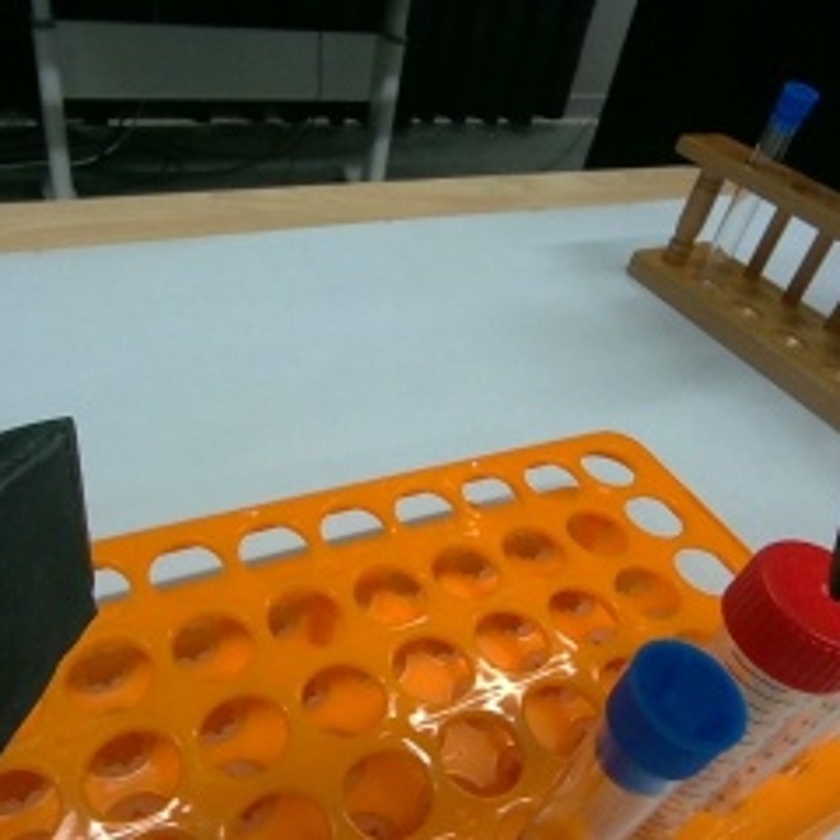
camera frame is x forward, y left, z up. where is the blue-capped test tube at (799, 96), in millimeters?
(363, -197, 157)
